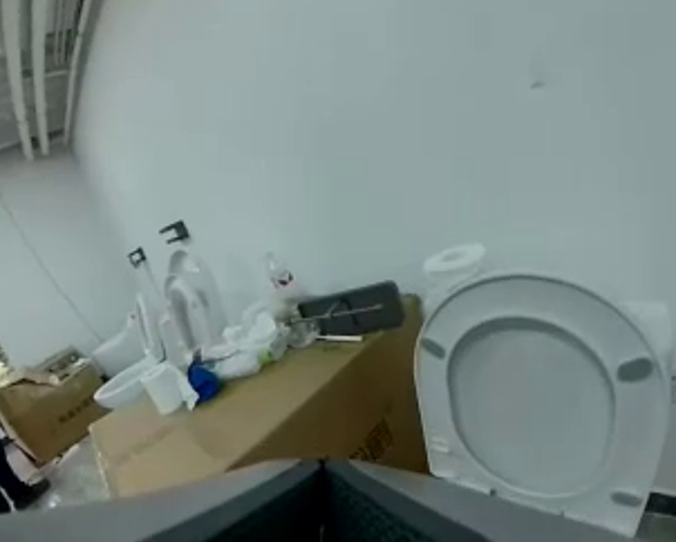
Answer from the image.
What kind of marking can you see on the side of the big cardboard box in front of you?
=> Dark printed characters
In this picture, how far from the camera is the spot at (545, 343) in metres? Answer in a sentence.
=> From the lens, the spot at (545, 343) is about 0.378 meters away.
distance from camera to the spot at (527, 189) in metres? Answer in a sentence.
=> The distance between the camera and the spot at (527, 189) comes out to 0.565 meters.
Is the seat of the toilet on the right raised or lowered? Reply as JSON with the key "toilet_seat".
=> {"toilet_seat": "raised"}
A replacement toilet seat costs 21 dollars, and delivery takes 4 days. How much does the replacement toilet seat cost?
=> 21 dollars
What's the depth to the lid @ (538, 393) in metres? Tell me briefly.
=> The camera depth at the lid @ (538, 393) is 0.399 meters.
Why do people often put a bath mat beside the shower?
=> It soaks up water and helps keep people from slipping when they step out.
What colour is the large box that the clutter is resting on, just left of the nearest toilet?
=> The large box is brown.
